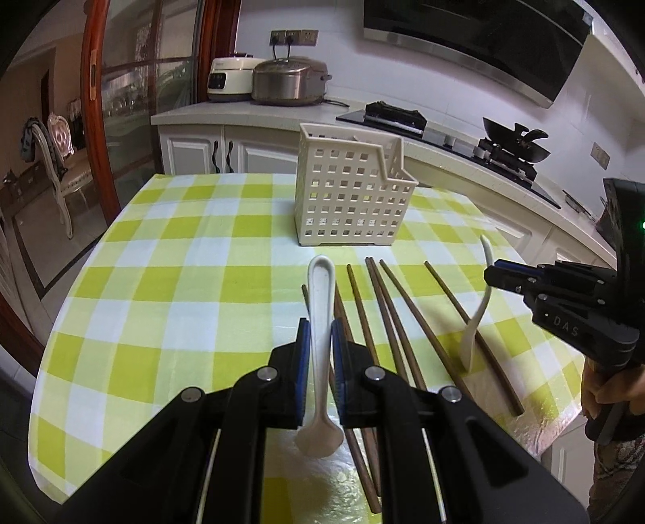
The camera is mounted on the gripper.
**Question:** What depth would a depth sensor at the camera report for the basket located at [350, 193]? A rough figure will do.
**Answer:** around 29 centimetres

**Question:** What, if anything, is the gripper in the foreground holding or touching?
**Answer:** It is holding a pale spoon upright between its jaws.

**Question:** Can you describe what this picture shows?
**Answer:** In a kitchen, a black gripper holds a pale spoon over a table with a green-and-white checked cloth, where chopsticks, another spoon and a perforated basket sit, while a second black gripper device is held by a hand at the right.

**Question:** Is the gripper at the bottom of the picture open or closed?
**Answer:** Mostly closed, around an object

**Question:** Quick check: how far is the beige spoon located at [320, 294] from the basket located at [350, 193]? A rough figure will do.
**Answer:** around 19 centimetres

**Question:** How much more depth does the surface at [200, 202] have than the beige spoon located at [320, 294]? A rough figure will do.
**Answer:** around 26 centimetres

